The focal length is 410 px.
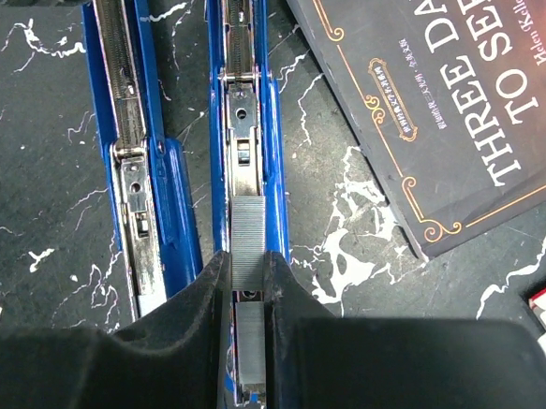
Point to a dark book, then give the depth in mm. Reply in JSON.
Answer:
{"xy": [471, 86], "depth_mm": 179}

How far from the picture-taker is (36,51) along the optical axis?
0.628 feet

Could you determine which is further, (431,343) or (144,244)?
(144,244)

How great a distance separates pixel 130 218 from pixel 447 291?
0.149 metres

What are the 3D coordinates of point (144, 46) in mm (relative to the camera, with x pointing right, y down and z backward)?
(-53, -65, -168)

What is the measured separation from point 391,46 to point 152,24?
11.0 centimetres

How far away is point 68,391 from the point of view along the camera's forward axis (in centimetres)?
3.2

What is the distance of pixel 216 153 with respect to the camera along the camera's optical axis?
0.555 feet

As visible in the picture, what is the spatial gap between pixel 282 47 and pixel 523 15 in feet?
0.344

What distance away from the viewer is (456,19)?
0.176 metres

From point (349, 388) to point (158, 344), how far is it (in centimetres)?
4.5

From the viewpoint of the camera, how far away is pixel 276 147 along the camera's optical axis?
17.6 cm

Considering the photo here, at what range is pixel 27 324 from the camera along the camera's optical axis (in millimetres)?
198

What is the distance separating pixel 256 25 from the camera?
16.6cm

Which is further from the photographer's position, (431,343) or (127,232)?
(127,232)

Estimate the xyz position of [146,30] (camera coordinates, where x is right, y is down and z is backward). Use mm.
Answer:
(-54, -75, -174)

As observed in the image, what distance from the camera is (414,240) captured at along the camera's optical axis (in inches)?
7.19

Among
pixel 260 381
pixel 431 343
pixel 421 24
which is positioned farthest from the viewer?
pixel 421 24
